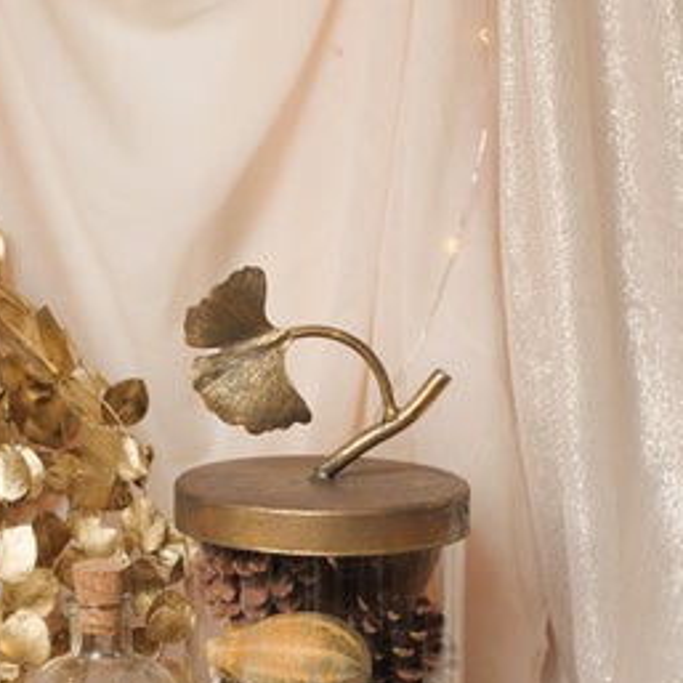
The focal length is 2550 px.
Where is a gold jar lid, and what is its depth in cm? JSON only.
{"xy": [322, 506], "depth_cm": 86.3}
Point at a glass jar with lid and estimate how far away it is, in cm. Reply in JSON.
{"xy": [325, 652], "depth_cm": 87.9}
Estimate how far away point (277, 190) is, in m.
0.987
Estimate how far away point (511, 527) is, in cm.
98.8
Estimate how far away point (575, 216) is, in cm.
93.8
